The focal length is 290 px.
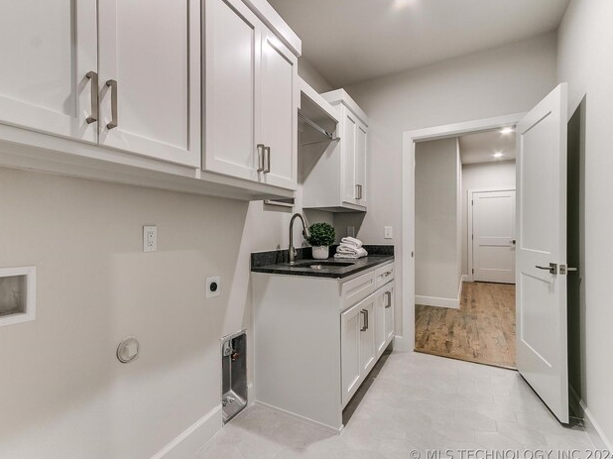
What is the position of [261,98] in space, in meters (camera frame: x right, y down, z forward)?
(-0.22, -0.65, 1.45)

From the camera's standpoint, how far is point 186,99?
42.5 inches

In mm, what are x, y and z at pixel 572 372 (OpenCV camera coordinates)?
(1746, 936, 1942)

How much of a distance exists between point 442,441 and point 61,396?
1786mm

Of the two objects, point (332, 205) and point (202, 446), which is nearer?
point (202, 446)

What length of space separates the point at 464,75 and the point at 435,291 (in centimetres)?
304

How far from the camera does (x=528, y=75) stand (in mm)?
2409

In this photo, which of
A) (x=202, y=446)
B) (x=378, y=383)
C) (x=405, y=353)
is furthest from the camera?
(x=405, y=353)

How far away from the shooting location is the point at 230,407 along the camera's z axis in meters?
1.80

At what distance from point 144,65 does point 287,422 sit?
1.90 metres

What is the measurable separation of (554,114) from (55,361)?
2.77 m

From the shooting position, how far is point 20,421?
0.92 metres

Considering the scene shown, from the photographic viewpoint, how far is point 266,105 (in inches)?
59.0

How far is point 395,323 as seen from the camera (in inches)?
113

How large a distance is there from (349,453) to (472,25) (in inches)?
117

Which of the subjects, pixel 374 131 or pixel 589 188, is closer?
pixel 589 188

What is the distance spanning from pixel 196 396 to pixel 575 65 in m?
3.05

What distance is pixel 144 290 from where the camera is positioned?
1297 millimetres

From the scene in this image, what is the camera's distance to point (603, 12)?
1.52 metres

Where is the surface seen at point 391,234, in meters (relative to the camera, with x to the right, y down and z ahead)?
(0.84, 0.05, 2.91)

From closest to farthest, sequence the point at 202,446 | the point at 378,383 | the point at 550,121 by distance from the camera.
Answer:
the point at 202,446
the point at 550,121
the point at 378,383

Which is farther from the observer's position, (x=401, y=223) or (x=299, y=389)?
(x=401, y=223)

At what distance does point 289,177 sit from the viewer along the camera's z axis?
1684mm
